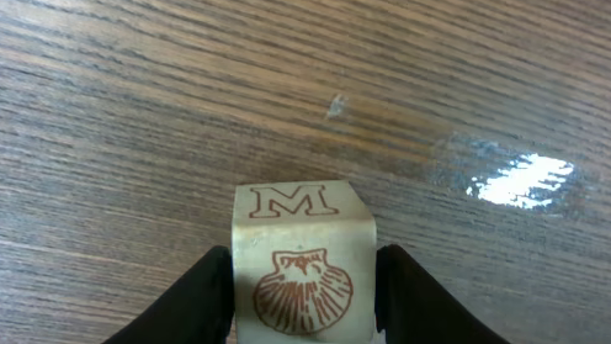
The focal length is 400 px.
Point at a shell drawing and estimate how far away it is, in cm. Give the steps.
Position in the image: (304, 291)
Opposite edges: (254, 296), (353, 288)
Size in pixels = sqrt((353 - 254)**2 + (296 - 288)**2) = 99 px
Physical size ~ 2.1 cm
Distance from the camera = focal length * physical size / size in pixels = 400 * 2.1 / 99 = 8.5 cm
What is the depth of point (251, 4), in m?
0.103
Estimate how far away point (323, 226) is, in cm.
8.3
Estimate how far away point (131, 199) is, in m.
0.106
